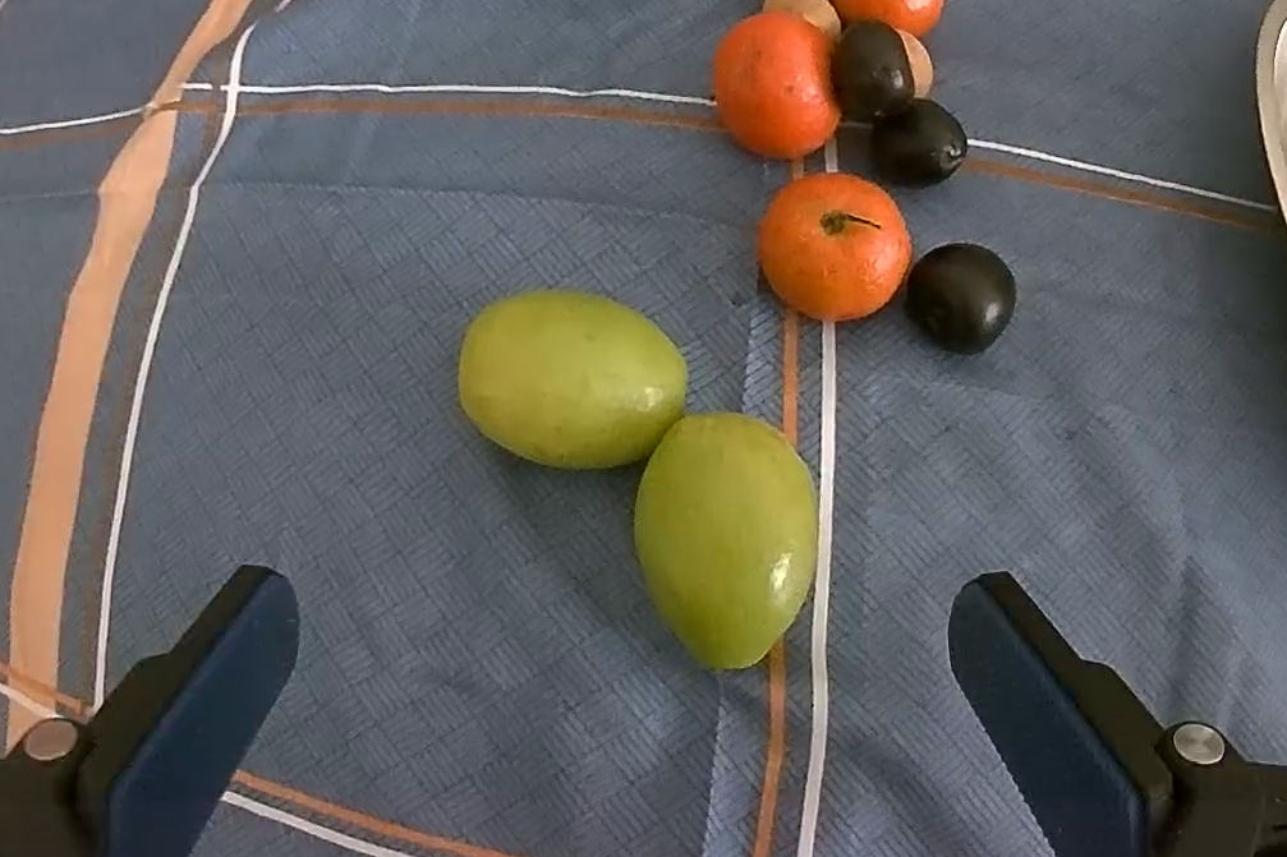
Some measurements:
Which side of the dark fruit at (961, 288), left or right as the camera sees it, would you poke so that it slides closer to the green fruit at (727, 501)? right
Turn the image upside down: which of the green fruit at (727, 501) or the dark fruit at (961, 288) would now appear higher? the green fruit
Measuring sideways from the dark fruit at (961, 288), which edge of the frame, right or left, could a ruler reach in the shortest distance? right
